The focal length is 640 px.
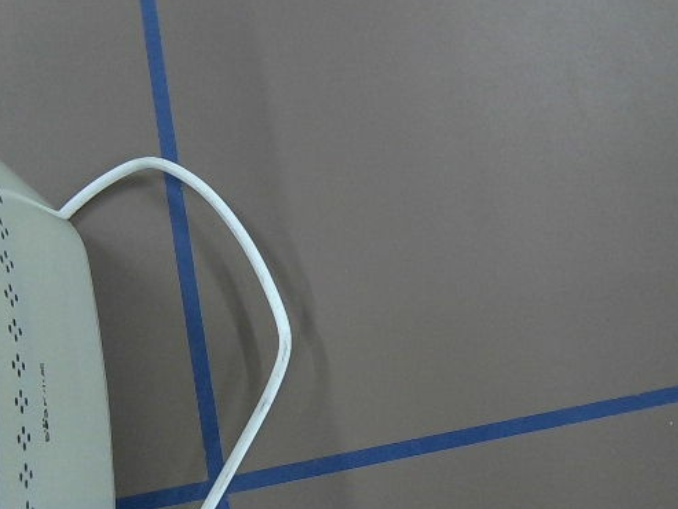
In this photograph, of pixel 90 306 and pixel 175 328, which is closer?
pixel 90 306

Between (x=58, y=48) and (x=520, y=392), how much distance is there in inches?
14.92

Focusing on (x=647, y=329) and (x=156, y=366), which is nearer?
(x=156, y=366)

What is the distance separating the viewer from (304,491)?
0.38 m

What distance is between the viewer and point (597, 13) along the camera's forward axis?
0.47 m

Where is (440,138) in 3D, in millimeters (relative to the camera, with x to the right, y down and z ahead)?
(70, -79, 441)

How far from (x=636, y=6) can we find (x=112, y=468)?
0.48 m

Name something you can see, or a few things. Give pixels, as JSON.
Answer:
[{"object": "white cord", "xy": [283, 341]}]

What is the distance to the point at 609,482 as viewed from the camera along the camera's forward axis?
0.40 metres

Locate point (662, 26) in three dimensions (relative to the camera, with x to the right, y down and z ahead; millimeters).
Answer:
(238, -167, 475)

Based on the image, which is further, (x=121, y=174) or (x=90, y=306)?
(x=121, y=174)

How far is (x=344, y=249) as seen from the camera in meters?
0.42

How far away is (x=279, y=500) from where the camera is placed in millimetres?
380

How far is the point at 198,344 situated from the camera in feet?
1.30

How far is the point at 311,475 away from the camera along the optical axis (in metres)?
0.39

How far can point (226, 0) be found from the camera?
451mm

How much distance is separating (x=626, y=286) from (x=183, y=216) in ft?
0.98

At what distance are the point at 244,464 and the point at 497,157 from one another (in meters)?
0.26
